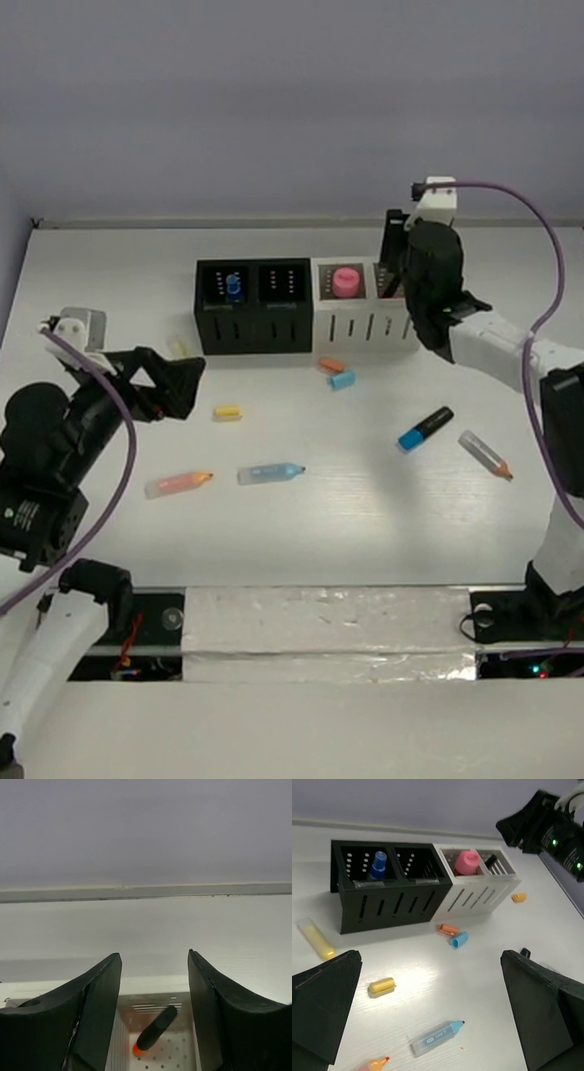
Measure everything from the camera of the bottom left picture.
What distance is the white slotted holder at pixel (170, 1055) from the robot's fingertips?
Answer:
about 7.3 inches
